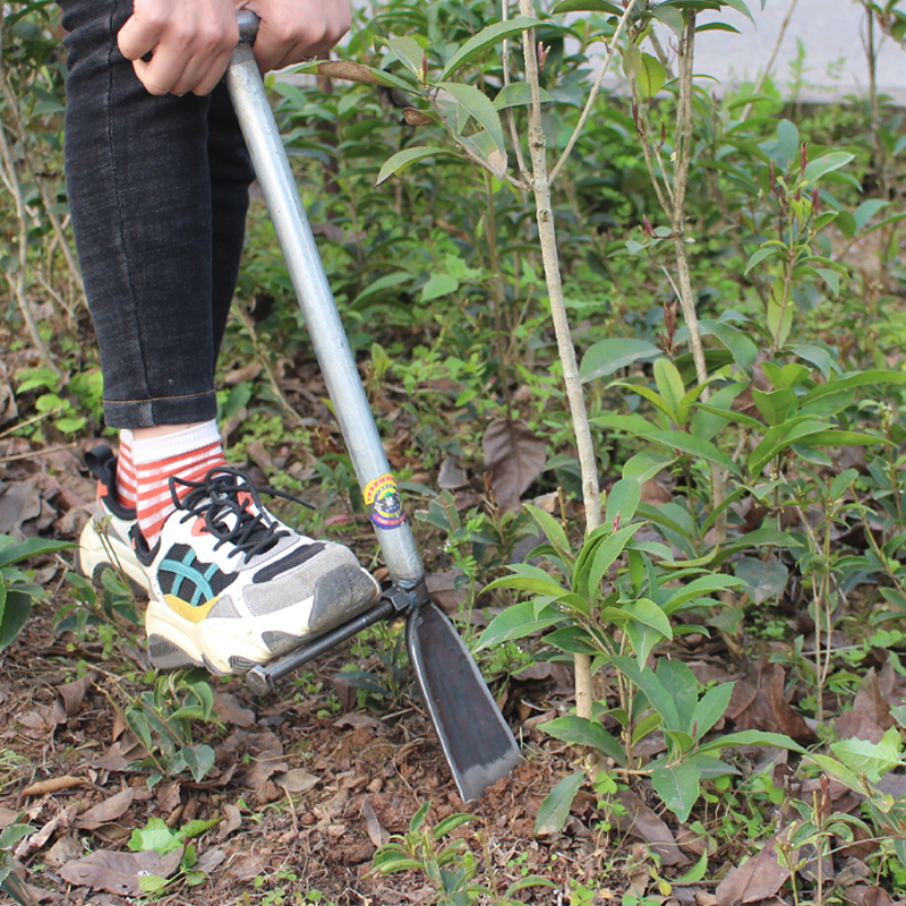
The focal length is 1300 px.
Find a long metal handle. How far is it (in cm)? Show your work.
Location: (322, 309)
Edge pixels: (240, 15), (408, 586)
Span in the image = sqrt((408 - 240)**2 + (586 - 15)**2) = 595 px
Real span ~ 57.6 cm
Depth = focal length * real span / span in the image = 1300 * 57.6 / 595 = 125.8 cm
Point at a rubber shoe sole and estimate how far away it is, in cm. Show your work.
Location: (254, 632)
Edge pixels: (150, 655), (378, 596)
Span in the image = sqrt((378 - 150)**2 + (655 - 596)**2) = 236 px
Real span ~ 21.8 cm
Depth = focal length * real span / span in the image = 1300 * 21.8 / 236 = 120.1 cm
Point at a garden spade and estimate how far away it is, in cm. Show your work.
Location: (379, 492)
Edge pixels: (238, 16), (470, 797)
Span in the image = sqrt((470 - 238)**2 + (797 - 16)**2) = 815 px
Real span ~ 78.1 cm
Depth = focal length * real span / span in the image = 1300 * 78.1 / 815 = 124.6 cm
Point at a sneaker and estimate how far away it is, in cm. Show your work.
Location: (240, 581)
Edge pixels: (145, 567), (376, 597)
Span in the image = sqrt((376 - 145)**2 + (597 - 567)**2) = 233 px
Real span ~ 22.1 cm
Depth = focal length * real span / span in the image = 1300 * 22.1 / 233 = 123.3 cm
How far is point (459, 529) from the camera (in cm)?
133.2
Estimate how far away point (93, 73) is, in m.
1.217
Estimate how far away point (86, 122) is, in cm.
122.5
